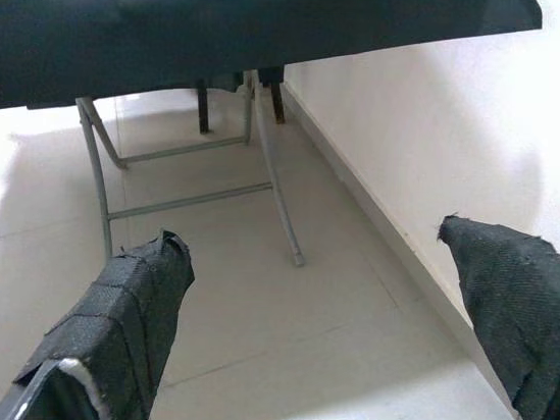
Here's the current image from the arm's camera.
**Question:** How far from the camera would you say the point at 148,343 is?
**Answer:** 3.1 in.

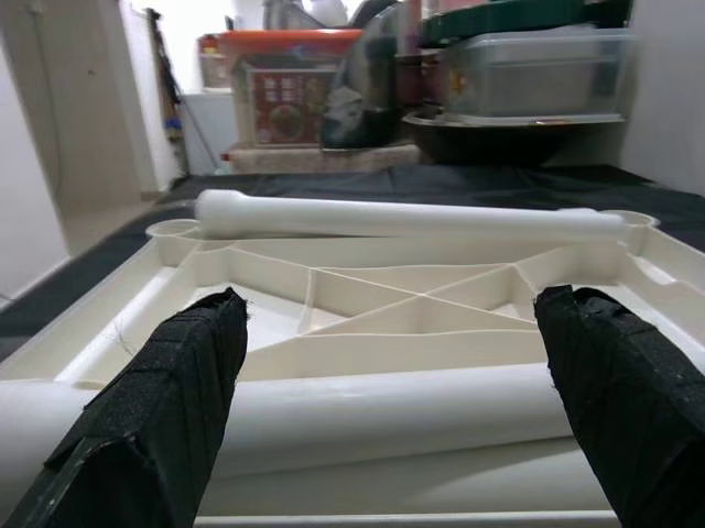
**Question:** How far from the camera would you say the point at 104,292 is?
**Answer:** 13.4 in.

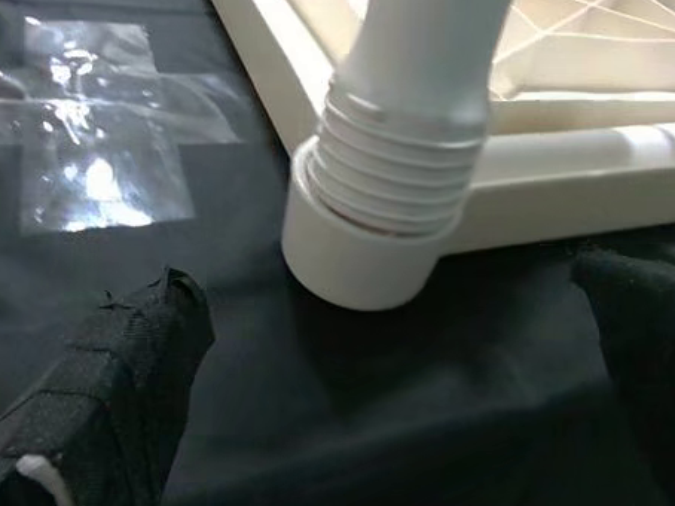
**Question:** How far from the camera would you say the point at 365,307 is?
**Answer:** 7.3 in.

